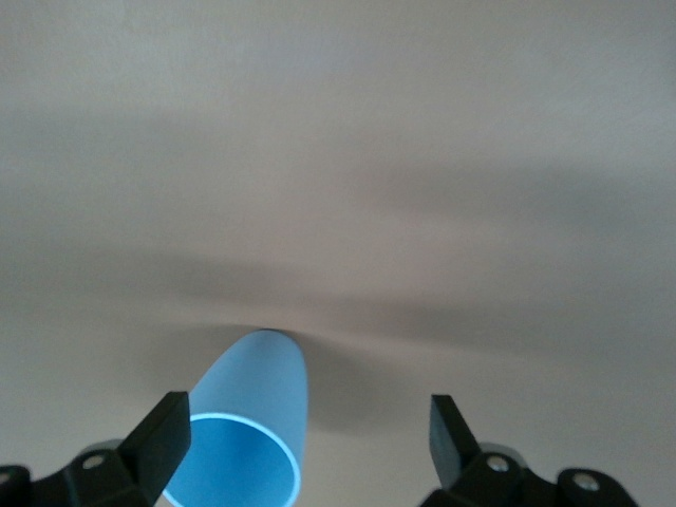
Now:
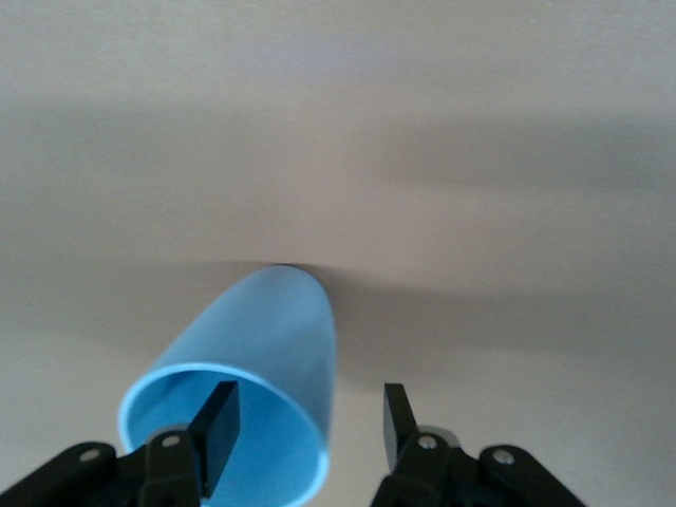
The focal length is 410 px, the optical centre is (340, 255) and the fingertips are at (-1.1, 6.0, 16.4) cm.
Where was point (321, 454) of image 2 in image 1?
[296, 478]
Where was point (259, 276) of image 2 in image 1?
[250, 339]
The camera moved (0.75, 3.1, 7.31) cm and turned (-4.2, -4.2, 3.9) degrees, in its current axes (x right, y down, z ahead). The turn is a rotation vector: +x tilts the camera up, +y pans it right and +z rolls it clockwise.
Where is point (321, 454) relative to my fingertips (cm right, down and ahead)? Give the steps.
Match in image 1: (296, 478)
Lens distortion: small
Without the rotation = (296, 478) rotated by (4.2, 4.2, -3.9) degrees = (341, 441)
Parallax in x = 341 - 321 = 20 px
Pixels from centre = 341 - 340 = 1 px
Depth = (focal length * move right - pixels from centre * move ahead) / parallax = (410 * 0.75 - 1 * 7.31) / 20 = (307.5 - 7.31) / 20 = 300.19 / 20 = 15.0 cm
Right of the camera = (x - centre x) * depth / focal length = (321 - 340) * 15.0 / 410 = -0.7 cm
Down from the camera = (y - centre y) * depth / focal length = (454 - 255) * 15.0 / 410 = 7.3 cm
From the fingertips = (right, down, depth) - fingertips = (-0.7, 7.3, 15.0) - (-1.1, 6.0, 16.4) = (0.4, 1.3, -1.4) cm
Between the fingers? maybe
